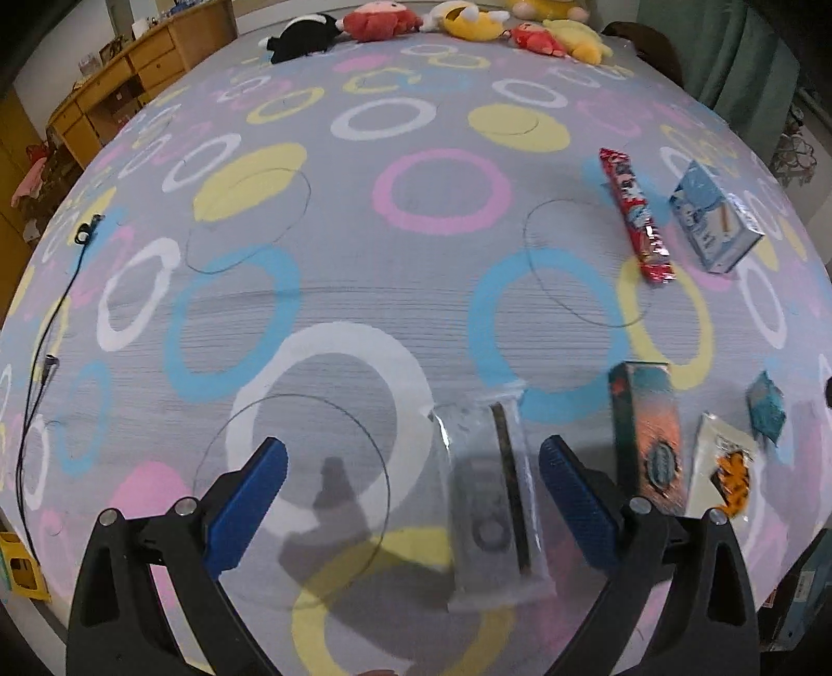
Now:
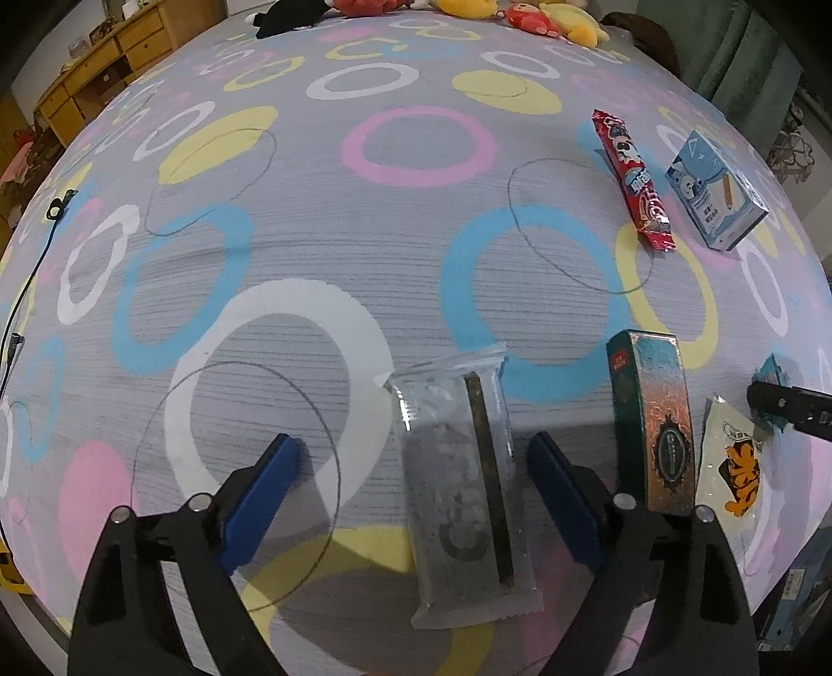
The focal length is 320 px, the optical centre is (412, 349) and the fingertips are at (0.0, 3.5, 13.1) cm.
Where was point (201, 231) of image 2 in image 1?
[248, 273]
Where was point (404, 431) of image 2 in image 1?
[444, 452]
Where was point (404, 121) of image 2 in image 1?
[427, 165]
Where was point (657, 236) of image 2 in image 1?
[657, 269]
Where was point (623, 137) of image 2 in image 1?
[627, 175]
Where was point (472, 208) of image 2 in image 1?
[491, 254]
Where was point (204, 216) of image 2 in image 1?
[248, 257]
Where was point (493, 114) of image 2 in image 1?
[507, 155]
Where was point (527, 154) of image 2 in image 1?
[539, 196]
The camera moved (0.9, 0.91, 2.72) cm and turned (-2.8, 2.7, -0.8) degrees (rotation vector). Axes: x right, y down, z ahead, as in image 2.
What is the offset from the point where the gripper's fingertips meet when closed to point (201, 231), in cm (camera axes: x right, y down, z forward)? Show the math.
Match in image 1: (248, 273)
Lens distortion: too large to triangulate
Depth ≈ 14.8 cm
Right of the camera ≈ -12.4 cm
Down from the camera ≈ -6.9 cm
Offset = (right, down, depth) - fingertips = (-12.4, -6.9, 14.8) - (0.0, 3.5, 13.1) = (-12.4, -10.4, 1.7) cm
Would the fingertips close on that exact spot? no
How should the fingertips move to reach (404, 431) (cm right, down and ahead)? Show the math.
Match in image 1: (444, 452)
Lens distortion: too large to triangulate
Depth ≈ 10.5 cm
Right of the camera = (x - centre x) * depth / focal length = (404 - 412) * 10.5 / 320 = -0.3 cm
Down from the camera = (y - centre y) * depth / focal length = (431 - 349) * 10.5 / 320 = 2.7 cm
Offset = (right, down, depth) - fingertips = (-0.3, 2.7, 10.5) - (0.0, 3.5, 13.1) = (-0.3, -0.8, -2.6) cm
Would the fingertips close on that exact spot? maybe
